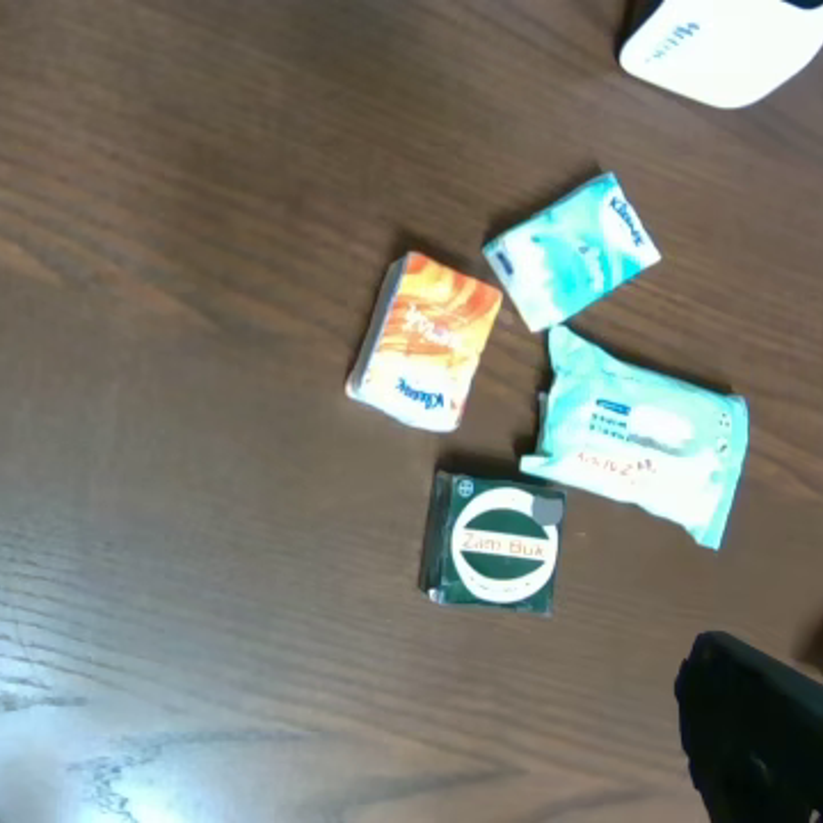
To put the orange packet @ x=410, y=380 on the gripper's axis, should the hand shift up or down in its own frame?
It's down in the gripper's frame.
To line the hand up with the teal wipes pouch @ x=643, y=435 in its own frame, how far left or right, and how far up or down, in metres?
Go 0.163m to the right and 0.100m down.
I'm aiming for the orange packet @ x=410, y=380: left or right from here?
Right!
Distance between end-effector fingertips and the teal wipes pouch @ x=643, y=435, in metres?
0.320m from the fingertips.
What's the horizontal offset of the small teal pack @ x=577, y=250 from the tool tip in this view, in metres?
Just about 0.129m to the right.
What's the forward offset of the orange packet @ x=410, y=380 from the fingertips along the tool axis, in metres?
0.250m forward.
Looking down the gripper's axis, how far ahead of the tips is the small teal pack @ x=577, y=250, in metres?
Around 0.296m to go.
